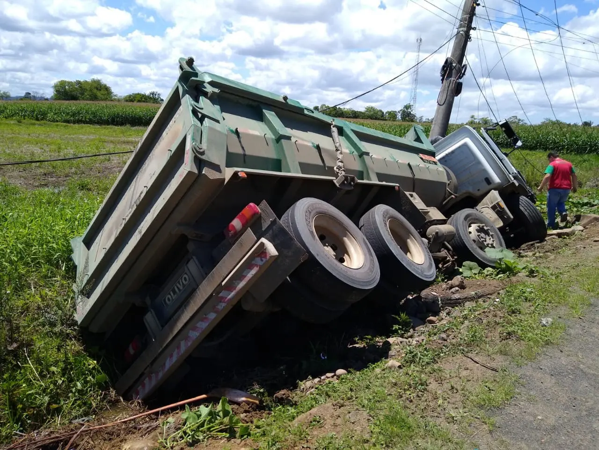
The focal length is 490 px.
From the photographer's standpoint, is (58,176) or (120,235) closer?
(120,235)

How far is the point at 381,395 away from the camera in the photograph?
3531mm

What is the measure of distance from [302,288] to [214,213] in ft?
3.22

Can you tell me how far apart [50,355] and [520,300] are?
15.1 ft

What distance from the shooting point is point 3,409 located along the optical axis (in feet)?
12.6

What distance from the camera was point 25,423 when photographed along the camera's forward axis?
12.7 ft

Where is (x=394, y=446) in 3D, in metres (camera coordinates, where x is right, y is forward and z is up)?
(0.57, 2.98, -1.33)

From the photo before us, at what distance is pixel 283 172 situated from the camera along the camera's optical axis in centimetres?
456

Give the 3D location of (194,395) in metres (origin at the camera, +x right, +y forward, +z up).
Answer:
(-0.93, 4.41, -1.52)

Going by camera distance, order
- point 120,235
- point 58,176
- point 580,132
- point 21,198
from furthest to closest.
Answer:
point 580,132 > point 58,176 > point 21,198 > point 120,235

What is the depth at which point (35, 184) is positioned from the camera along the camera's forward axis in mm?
10406

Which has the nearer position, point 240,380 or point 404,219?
point 240,380

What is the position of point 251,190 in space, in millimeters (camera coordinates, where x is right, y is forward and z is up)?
(-426, 4379, 310)

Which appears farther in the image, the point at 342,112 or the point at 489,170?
the point at 342,112

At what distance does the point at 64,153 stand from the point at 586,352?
14700 mm

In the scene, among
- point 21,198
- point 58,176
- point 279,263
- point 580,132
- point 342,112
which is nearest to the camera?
point 279,263

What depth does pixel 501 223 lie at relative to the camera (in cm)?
841

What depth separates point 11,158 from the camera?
13.1 metres

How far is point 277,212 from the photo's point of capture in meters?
4.66

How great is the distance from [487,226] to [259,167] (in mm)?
4728

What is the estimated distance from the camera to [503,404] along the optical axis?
3.36 m

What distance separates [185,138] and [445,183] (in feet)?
17.5

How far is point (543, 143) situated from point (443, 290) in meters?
27.9
